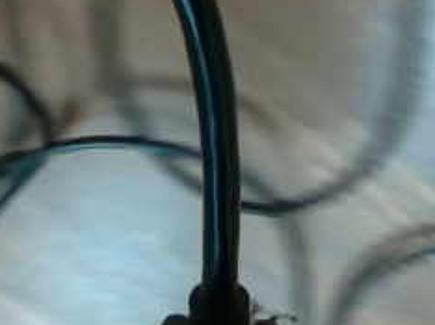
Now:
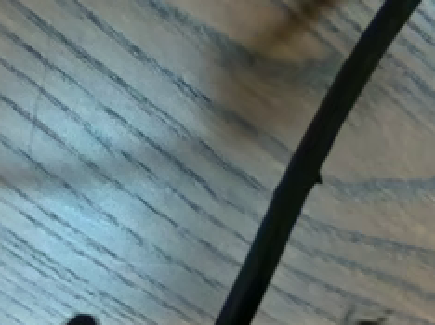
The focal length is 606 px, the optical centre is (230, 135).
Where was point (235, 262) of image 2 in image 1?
out of view
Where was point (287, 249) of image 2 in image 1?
out of view
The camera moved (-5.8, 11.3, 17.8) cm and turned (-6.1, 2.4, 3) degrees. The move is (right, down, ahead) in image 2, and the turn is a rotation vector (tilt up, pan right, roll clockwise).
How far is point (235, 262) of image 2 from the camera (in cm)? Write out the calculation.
Same point in image 1: out of view, so can't triangulate
Depth by eye ~ 14.0 cm
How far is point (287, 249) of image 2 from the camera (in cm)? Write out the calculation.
Same point in image 1: out of view, so can't triangulate
Depth by eye ~ 13.7 cm
